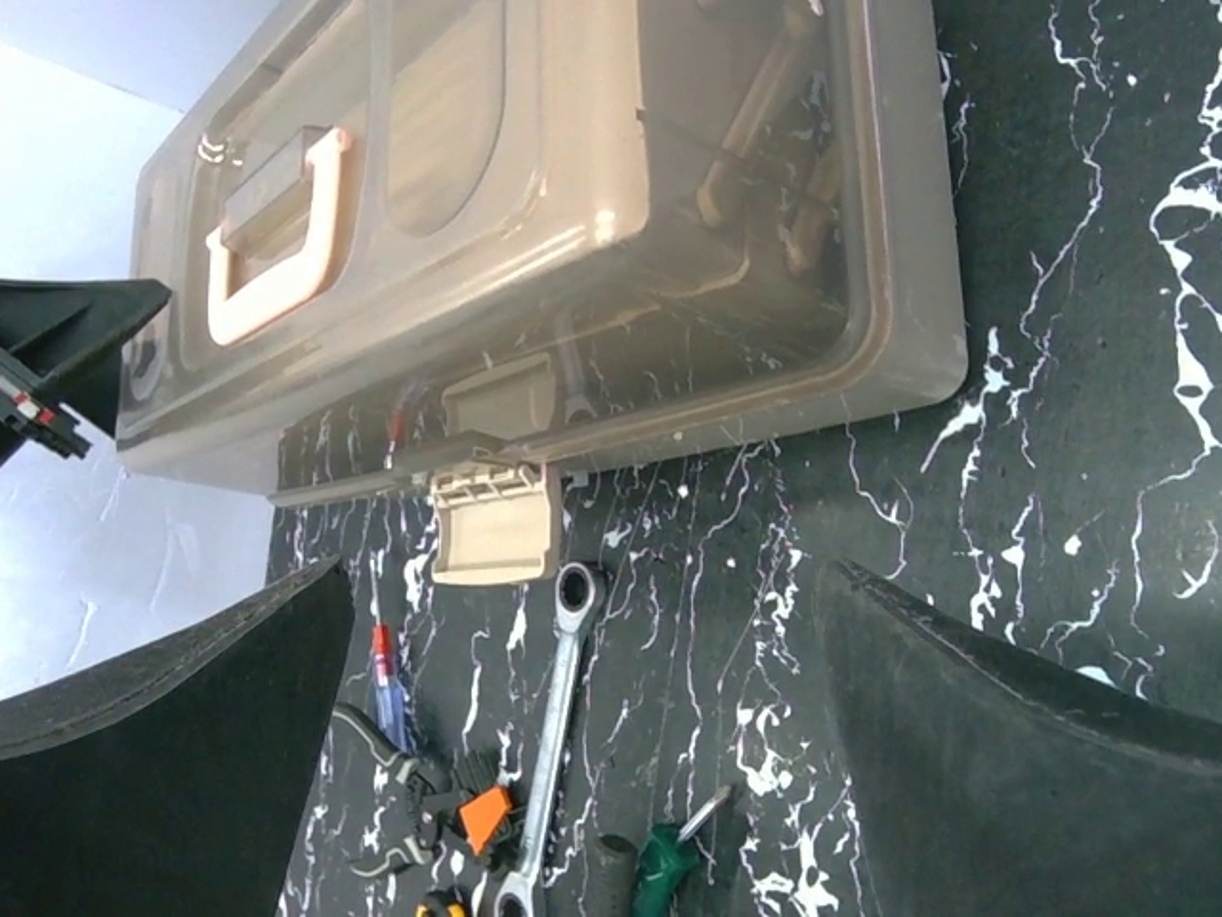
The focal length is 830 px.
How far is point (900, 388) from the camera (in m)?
0.30
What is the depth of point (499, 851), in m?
0.51
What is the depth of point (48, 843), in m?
0.07
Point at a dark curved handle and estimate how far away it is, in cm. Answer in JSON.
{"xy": [615, 854], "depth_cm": 39.5}
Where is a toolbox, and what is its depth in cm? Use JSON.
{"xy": [547, 230], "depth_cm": 21.2}
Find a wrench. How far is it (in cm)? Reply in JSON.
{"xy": [581, 583], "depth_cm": 48.4}
